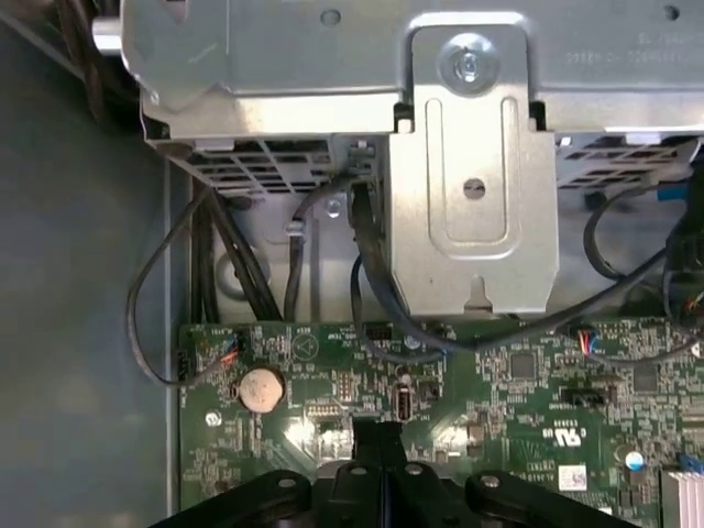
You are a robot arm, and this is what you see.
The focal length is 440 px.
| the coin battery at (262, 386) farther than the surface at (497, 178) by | 0.07 meters. |
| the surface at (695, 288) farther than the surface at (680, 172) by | 0.03 meters. |
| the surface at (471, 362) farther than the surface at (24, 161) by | 0.09 meters. |
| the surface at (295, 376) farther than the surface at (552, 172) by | 0.08 meters. |
